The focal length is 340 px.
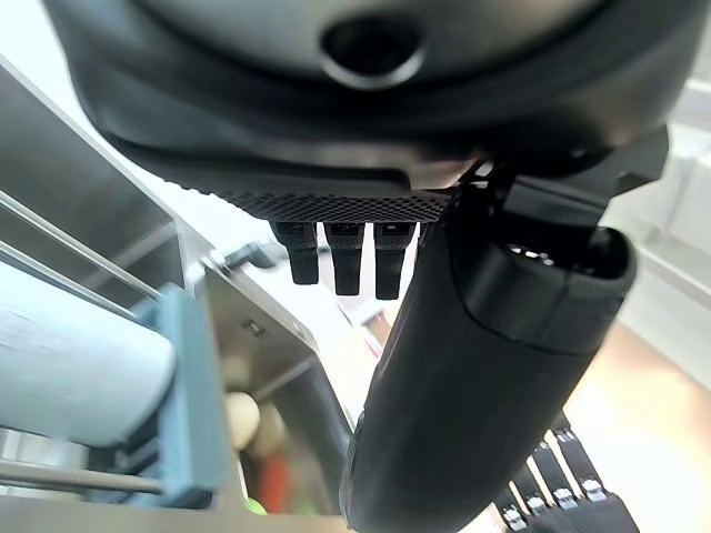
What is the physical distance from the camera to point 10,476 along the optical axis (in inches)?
4.43

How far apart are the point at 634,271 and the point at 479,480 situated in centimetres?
5.5

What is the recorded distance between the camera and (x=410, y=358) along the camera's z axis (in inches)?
2.87

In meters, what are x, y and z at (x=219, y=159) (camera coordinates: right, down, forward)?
(-0.025, -0.020, 0.056)

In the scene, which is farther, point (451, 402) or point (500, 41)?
point (451, 402)

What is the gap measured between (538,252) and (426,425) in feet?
0.14

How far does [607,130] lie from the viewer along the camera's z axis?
0.159ft

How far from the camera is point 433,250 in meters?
0.07

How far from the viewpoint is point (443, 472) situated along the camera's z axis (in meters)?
0.08

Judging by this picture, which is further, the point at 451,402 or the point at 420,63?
the point at 451,402

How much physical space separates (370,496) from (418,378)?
4.1 cm

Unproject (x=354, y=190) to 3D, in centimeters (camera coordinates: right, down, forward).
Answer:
(-0.3, -1.7, 6.4)

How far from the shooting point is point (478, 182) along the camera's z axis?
6.3 cm

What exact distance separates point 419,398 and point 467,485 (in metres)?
0.03

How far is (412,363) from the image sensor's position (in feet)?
0.24

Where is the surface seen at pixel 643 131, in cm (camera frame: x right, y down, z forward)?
(4.1, -2.2, 5.0)

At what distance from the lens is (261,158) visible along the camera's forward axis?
5.6 centimetres

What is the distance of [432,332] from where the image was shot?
0.07 metres

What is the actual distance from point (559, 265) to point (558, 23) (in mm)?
35
